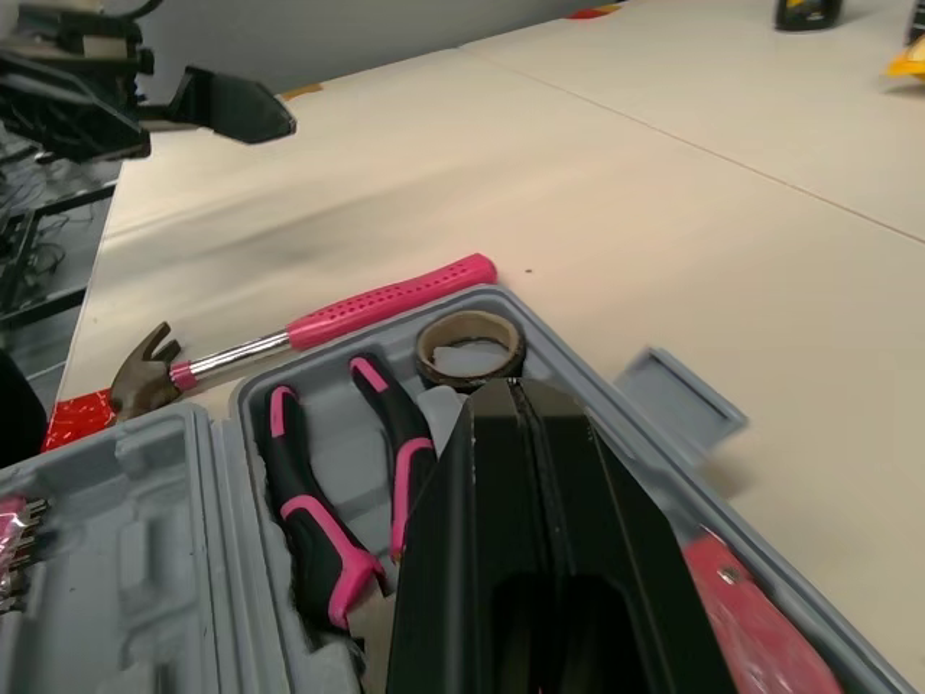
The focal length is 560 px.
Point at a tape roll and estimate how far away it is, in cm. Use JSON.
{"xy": [457, 328], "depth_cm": 23.5}
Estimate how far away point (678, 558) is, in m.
0.06
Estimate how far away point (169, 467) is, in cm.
20.7
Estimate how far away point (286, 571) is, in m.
0.16
